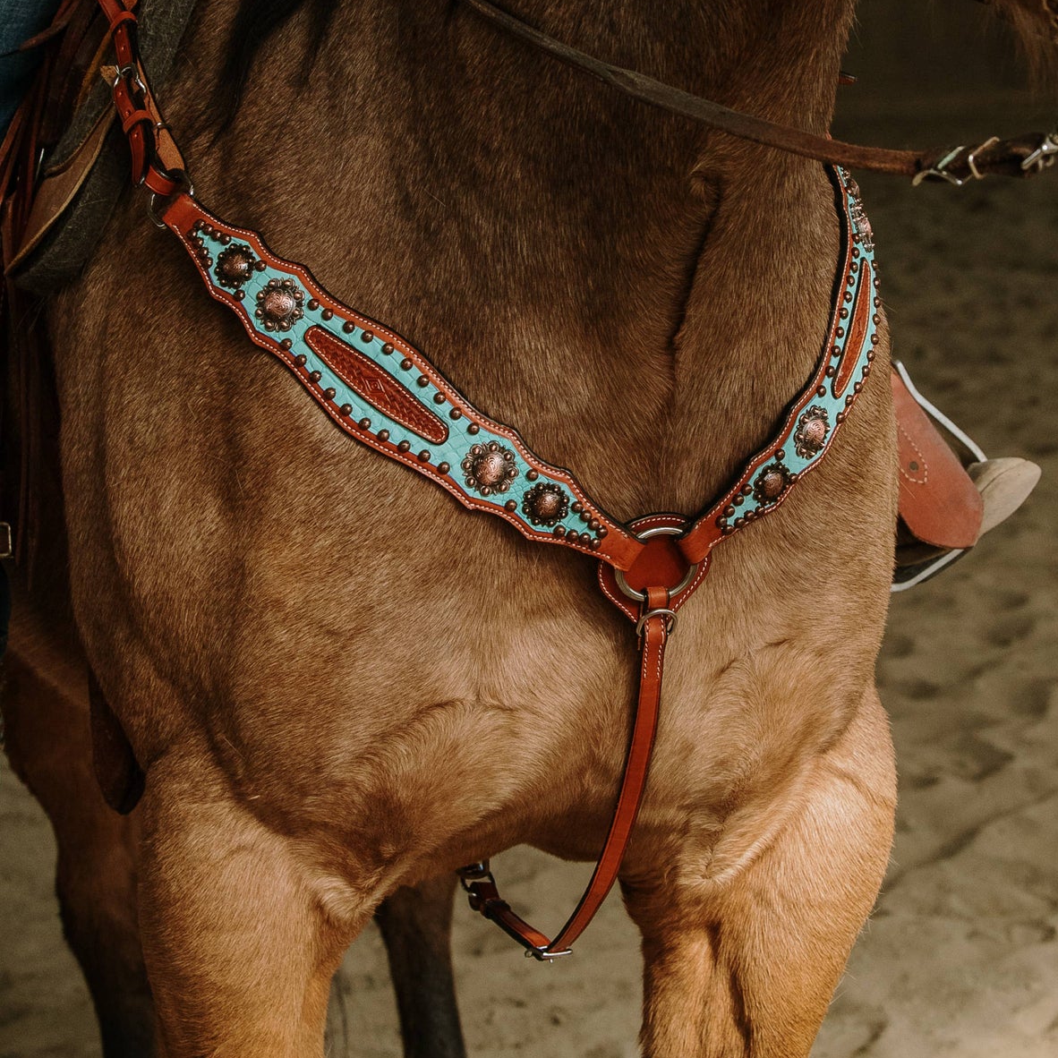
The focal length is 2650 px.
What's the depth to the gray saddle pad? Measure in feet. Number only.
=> 6.0
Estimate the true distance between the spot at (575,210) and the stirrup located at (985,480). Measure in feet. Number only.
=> 2.7
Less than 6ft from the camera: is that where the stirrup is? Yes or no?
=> no
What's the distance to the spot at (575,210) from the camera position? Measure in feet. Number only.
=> 5.6
